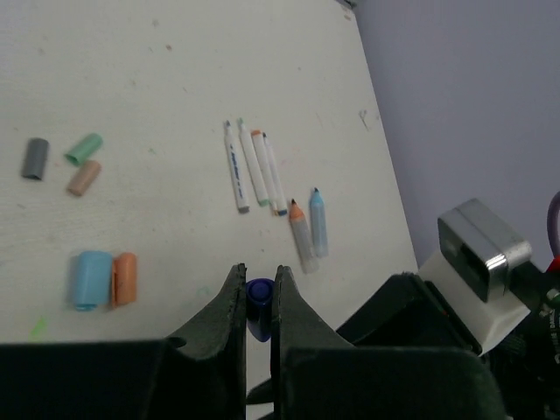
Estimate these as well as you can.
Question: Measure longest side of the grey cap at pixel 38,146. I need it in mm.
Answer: Roughly 31 mm at its longest.

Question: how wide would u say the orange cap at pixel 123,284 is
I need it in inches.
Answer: Something like 0.7 in.

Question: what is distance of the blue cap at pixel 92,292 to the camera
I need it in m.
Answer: Approximately 0.252 m.

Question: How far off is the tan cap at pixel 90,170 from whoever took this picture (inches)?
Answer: About 10.8 in.

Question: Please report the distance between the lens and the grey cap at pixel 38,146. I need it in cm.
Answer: Its depth is about 25.0 cm.

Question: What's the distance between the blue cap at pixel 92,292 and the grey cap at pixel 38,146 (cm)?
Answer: ~11.6 cm

